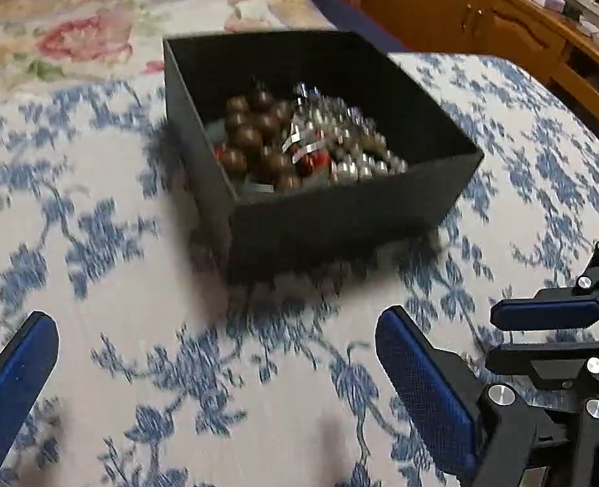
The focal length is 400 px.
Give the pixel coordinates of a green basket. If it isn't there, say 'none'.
none

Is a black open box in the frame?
Yes

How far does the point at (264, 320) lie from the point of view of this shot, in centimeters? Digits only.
16.7

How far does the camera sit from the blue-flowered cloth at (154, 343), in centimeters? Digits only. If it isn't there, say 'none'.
15.0

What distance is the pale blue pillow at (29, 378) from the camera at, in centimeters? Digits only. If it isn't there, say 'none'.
none

